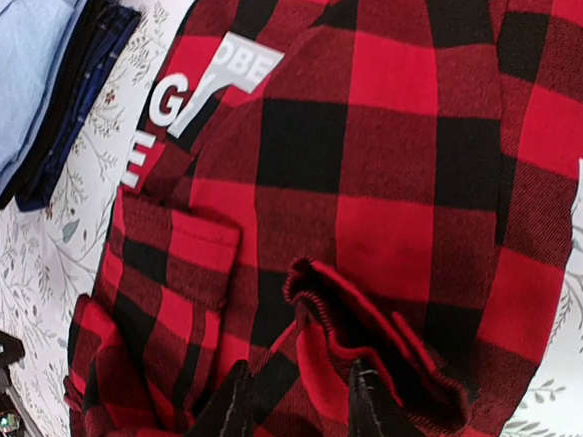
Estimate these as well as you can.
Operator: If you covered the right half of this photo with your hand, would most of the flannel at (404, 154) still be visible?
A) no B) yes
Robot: A
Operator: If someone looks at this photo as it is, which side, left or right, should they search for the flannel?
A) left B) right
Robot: B
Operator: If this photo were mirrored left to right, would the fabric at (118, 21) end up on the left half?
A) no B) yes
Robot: A
